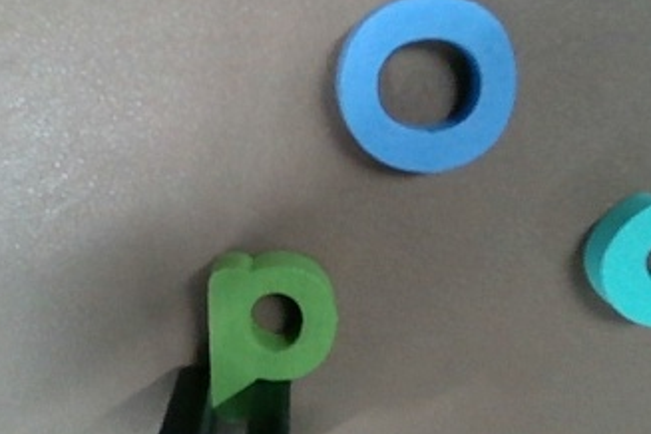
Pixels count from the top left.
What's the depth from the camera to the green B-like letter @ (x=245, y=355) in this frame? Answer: It's 15 centimeters away.
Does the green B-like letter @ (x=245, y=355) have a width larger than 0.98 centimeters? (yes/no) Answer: Yes.
